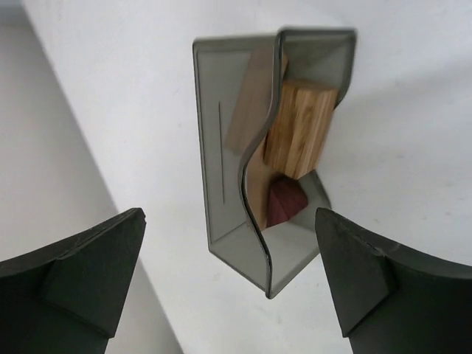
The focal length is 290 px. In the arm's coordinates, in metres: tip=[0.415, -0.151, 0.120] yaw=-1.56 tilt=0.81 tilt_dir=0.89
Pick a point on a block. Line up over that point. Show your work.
Block: pixel (297, 134)
Spot straight below the gripper: (292, 173)
Error right in the picture ~ 0.002 m
Error up in the picture ~ 0.028 m
Picture right, in the arm's axes = (cos(yaw), sin(yaw)) = (cos(-1.56), sin(-1.56)) = (0.011, -1.000)
Picture up, in the arm's axes = (-sin(yaw), cos(yaw)) = (1.000, 0.011)
Move = error right * picture right + error up * picture up = 0.002 * (0.011, -1.000) + 0.028 * (1.000, 0.011) = (0.028, -0.002) m
New position = tip + move = (0.415, -0.151) + (0.028, -0.002) = (0.443, -0.153) m
Distance to move = sqrt(0.028**2 + (-0.002)**2) = 0.028 m
Lined up to begin with (within 0.02 m)? 0.028 >= 0.02, so no
